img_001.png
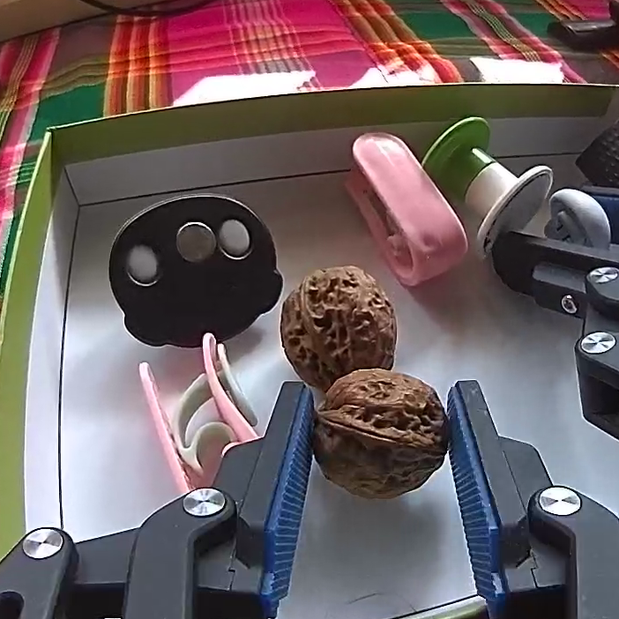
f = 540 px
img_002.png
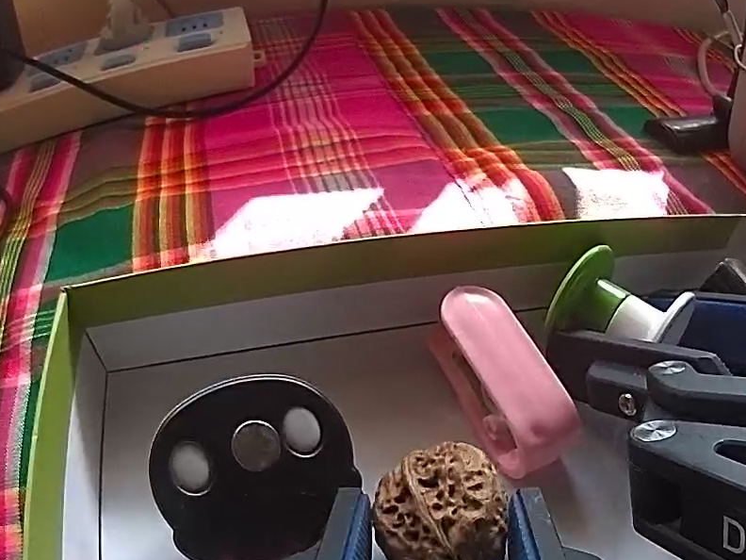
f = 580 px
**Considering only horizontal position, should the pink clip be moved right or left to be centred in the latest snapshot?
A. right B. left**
B.

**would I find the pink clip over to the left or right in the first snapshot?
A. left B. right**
B.

